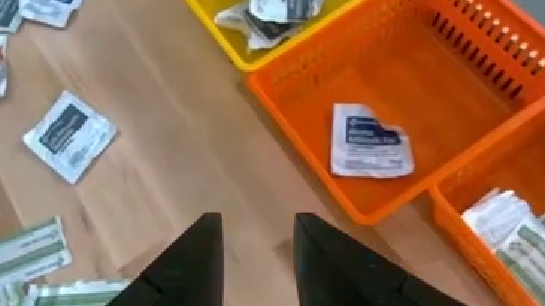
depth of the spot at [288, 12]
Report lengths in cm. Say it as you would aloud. thirty-four centimetres
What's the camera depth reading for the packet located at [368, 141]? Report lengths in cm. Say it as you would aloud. thirty-two centimetres
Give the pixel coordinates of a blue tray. no blue tray in view
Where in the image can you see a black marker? not found
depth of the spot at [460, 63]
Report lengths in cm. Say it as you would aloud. thirty-four centimetres
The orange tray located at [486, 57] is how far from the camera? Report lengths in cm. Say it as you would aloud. thirty-three centimetres
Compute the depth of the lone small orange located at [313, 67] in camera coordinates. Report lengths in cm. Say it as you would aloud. can't see any lone small orange
